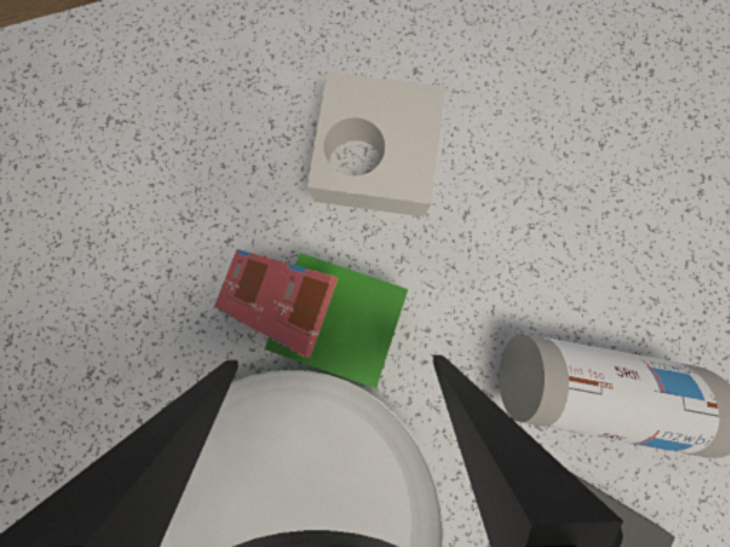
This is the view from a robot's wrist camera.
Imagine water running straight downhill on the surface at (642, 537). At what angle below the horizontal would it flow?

0°

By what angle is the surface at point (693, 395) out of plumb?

67°

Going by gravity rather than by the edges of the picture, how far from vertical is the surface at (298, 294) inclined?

56°

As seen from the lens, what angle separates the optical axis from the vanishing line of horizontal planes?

84°

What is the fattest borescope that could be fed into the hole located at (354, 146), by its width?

48 millimeters

